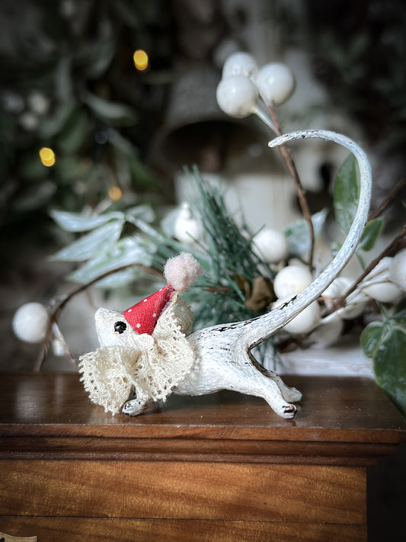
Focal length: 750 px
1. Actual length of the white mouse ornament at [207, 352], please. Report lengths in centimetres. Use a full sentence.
The longest visible dimension of the white mouse ornament at [207, 352] is 11.1 cm.
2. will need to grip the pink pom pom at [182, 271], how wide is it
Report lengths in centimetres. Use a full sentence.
A grasp on the pink pom pom at [182, 271] requires a jaw opening of about 1.2 cm.
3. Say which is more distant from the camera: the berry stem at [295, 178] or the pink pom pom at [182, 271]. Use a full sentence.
Comparing the pink pom pom at [182, 271] and the berry stem at [295, 178], the more distant object is the berry stem.
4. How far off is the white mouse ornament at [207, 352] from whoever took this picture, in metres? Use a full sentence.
From the viewpoint of this photo, the white mouse ornament at [207, 352] is 0.255 m away.
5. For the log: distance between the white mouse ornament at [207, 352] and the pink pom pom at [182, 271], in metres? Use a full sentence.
In the real scene, the white mouse ornament at [207, 352] and the pink pom pom at [182, 271] are separated by 0.030 m, point to point.
